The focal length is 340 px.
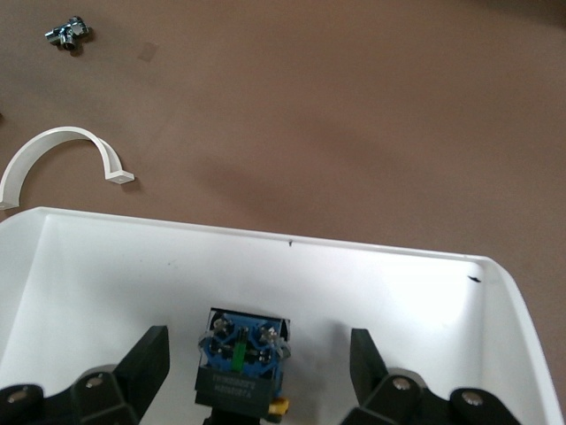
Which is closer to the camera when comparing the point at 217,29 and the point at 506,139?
the point at 506,139

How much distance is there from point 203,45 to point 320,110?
19.7 cm

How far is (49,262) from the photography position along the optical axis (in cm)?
20.4

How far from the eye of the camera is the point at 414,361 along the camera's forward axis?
16.3 centimetres

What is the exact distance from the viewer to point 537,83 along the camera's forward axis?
0.388 m

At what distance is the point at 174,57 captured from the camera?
1.571 feet

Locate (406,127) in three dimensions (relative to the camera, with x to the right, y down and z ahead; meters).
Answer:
(0.143, -0.101, 0.402)

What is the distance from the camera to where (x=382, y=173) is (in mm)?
395

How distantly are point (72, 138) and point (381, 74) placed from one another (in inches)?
16.76

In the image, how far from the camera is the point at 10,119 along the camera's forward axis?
50.2 centimetres

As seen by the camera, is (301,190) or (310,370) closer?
(310,370)

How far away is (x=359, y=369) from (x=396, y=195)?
285mm

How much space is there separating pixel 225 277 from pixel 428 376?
111 millimetres

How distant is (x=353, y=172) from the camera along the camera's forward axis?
0.401 metres

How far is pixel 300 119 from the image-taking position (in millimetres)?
427

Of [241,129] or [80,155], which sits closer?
[241,129]

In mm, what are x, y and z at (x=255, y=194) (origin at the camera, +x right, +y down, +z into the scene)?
(-36, -24, 415)

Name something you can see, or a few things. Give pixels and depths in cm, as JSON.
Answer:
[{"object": "button", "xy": [257, 363], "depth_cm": 14.4}]
